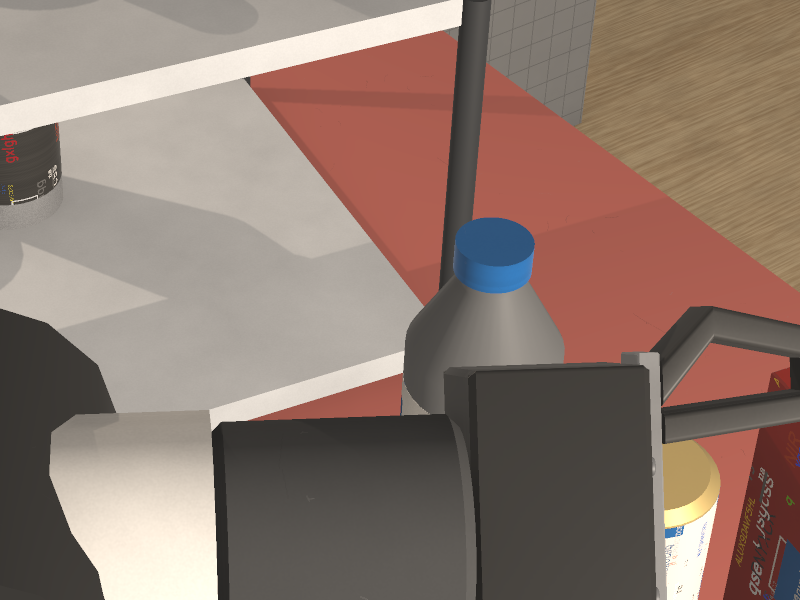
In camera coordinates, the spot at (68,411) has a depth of 21.6 inches.
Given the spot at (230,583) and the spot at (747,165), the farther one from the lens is the spot at (747,165).
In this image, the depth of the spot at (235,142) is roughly 43.2 inches.
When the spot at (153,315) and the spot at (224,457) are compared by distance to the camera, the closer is the spot at (224,457).
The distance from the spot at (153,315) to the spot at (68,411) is 17.3 inches.
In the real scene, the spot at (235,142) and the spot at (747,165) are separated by 49.2 inches, point to point.
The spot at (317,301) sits 39.4 inches from the camera.
